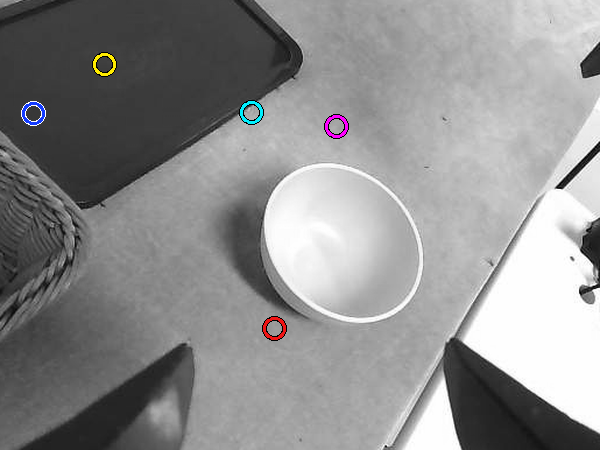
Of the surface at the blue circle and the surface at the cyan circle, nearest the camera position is the surface at the blue circle.
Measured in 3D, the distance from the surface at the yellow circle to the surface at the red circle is 24 cm.
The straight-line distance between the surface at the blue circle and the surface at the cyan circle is 16 cm.
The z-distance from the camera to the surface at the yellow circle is 42 cm.
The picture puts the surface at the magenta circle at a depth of 48 cm.
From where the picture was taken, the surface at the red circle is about 38 cm away.
